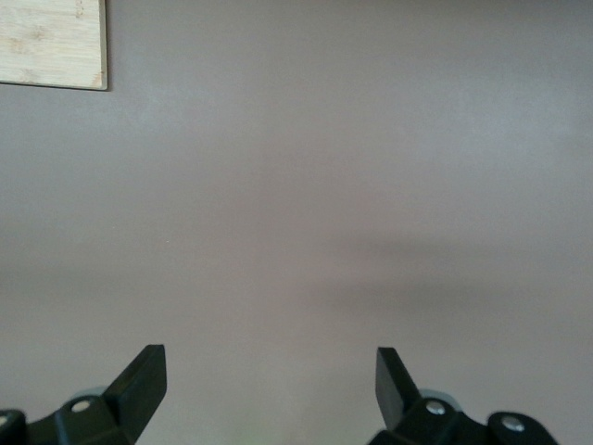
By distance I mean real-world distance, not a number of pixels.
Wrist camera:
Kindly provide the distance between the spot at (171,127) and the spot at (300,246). 266 millimeters
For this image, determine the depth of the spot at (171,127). 530 millimeters
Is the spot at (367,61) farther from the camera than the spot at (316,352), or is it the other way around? the spot at (316,352)
